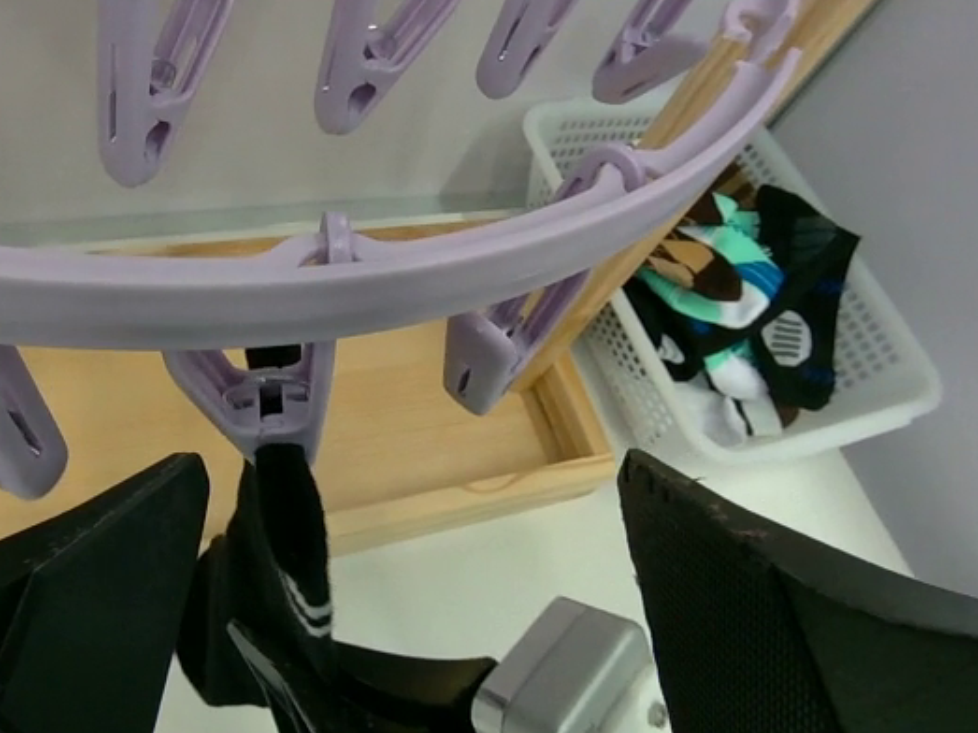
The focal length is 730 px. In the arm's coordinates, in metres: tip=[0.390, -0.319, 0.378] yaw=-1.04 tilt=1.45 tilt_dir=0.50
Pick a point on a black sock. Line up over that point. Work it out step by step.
Black sock: pixel (292, 526)
Spot straight below the gripper: (256, 715)
Gap right in the image ≈ -0.020 m, after correcting for the viewing angle (in raw pixels, the point is right of the landing spot)
Gap up in the image ≈ -0.008 m, after correcting for the viewing angle (in raw pixels, the point is above the landing spot)
Image right, in the arm's axes = (cos(yaw), sin(yaw)) = (cos(-1.04), sin(-1.04)) = (0.506, -0.862)
Image up, in the arm's axes = (-sin(yaw), cos(yaw)) = (0.862, 0.506)
Move = gap right * image right + gap up * image up = -0.020 * (0.506, -0.862) + (-0.008) * (0.862, 0.506) = (-0.017, 0.013) m
New position = tip + move = (0.390, -0.319) + (-0.017, 0.013) = (0.373, -0.306) m
Length of the move = sqrt((-0.017)^2 + 0.013^2) = 0.021 m
Already lined up (within 0.02 m)? 0.021 >= 0.02, so no
